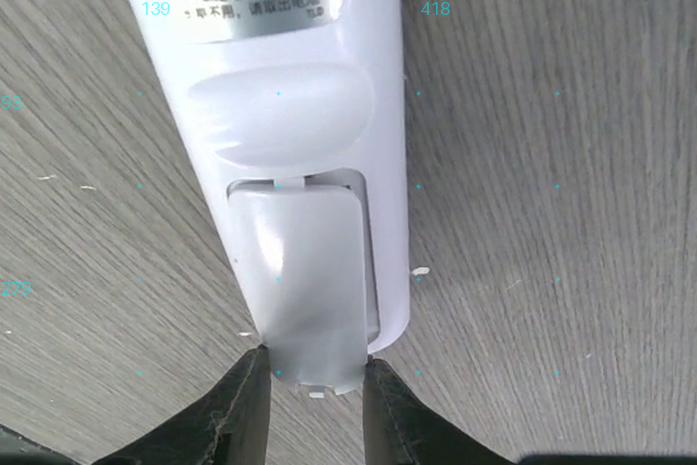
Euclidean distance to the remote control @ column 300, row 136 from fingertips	7 centimetres
